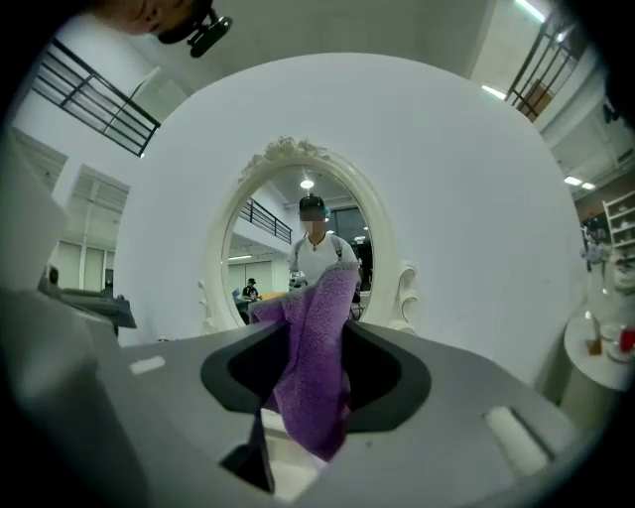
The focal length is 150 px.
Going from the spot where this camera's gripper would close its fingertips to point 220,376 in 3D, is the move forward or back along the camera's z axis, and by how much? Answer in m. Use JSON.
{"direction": "back", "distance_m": 0.067}

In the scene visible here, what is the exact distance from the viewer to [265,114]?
0.484 m

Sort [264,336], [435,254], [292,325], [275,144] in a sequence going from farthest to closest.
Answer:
[275,144] → [435,254] → [292,325] → [264,336]

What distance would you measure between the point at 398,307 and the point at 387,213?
21.1cm

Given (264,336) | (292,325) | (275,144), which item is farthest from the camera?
(275,144)

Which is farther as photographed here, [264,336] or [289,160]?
[289,160]

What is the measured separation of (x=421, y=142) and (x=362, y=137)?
180 millimetres

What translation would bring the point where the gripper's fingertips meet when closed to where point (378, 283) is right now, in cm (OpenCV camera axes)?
(14.5, 2.2, 21.5)

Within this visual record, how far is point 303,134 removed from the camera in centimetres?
41.6

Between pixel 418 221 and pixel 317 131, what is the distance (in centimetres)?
40.3

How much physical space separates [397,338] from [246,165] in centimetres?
57.5

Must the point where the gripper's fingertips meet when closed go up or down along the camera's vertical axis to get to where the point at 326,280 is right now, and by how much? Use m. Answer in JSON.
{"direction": "up", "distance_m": 0.031}

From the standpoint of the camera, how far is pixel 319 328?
0.093 meters

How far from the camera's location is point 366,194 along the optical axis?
336mm

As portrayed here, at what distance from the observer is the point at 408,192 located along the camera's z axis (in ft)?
1.058

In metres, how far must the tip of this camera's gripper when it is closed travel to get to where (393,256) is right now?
0.269

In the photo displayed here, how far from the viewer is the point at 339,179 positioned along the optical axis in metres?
0.376

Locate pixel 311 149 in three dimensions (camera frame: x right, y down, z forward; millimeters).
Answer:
(-18, -288, 382)

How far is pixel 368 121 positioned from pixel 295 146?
253 millimetres

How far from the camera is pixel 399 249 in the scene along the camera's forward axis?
307mm

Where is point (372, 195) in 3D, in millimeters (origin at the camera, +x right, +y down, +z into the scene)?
(130, -128, 332)

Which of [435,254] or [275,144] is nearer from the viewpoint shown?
[435,254]

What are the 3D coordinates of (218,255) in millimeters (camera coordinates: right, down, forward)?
(-319, 18, 434)

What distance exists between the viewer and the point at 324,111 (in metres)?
0.422

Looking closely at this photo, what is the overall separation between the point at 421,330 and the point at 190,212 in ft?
2.697

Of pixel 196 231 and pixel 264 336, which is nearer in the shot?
pixel 264 336

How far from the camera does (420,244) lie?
0.985 ft
